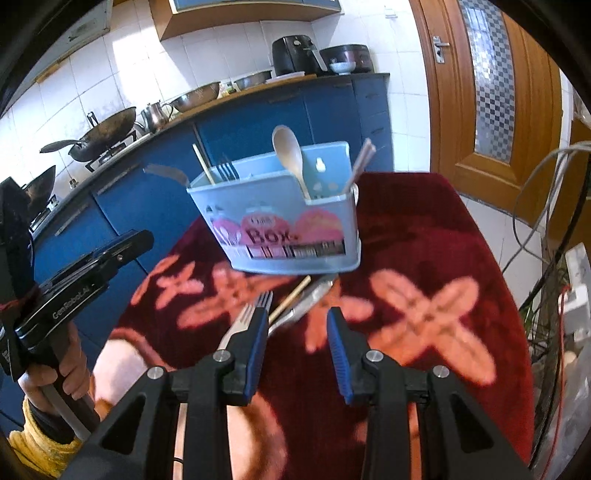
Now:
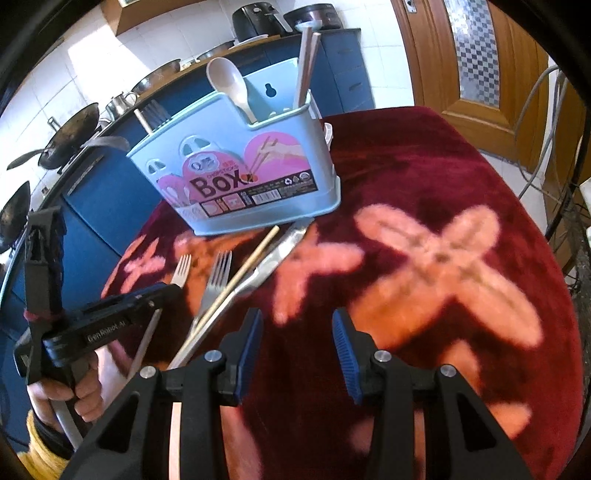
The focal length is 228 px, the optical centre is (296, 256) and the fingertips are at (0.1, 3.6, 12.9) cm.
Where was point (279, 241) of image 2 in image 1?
[311, 289]
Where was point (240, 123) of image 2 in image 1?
[300, 199]
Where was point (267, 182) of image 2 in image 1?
[309, 243]
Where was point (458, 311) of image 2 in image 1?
[433, 355]
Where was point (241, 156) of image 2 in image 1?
[294, 221]
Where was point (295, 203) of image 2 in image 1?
[326, 261]
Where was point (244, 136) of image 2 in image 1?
[300, 209]
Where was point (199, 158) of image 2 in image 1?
[259, 216]
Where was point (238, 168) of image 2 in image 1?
[289, 229]
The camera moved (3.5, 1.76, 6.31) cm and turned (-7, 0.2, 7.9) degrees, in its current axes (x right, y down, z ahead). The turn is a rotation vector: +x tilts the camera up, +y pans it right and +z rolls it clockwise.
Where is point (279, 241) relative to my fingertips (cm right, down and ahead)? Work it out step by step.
In image 1: (311, 289)
Lens distortion: small
Without the rotation = (311, 289) rotated by (7, -0.2, -7.9) degrees = (313, 259)
Shift in x = 313 - 279 = 34 px
Pixels from centre = 313 - 296 = 17 px
Depth = (focal length × move right - pixels from centre × move ahead) / shift = (228 × 3.5 - 17 × 6.31) / 34 = (798 - 107.27) / 34 = 690.73 / 34 = 20.3 cm
Right of the camera = (x - centre x) × depth / focal length = (279 - 296) × 20.3 / 228 = -1.5 cm
Down from the camera = (y - centre y) × depth / focal length = (241 - 256) × 20.3 / 228 = -1.3 cm
From the fingertips = (right, down, depth) - fingertips = (-1.5, -1.3, 20.3) - (0.1, 3.6, 12.9) = (-1.6, -4.9, 7.4) cm
If I closed now, would that point be between the fingertips? no
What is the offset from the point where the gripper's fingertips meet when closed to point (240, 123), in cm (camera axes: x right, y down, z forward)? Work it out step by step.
In image 1: (300, 199)
Lens distortion: too large to triangulate
Depth ≈ 14.6 cm
Right of the camera ≈ -4.2 cm
Down from the camera ≈ -10.0 cm
From the fingertips = (right, down, depth) - fingertips = (-4.2, -10.0, 14.6) - (0.1, 3.6, 12.9) = (-4.3, -13.6, 1.7) cm
If I closed now, would that point be between the fingertips? no
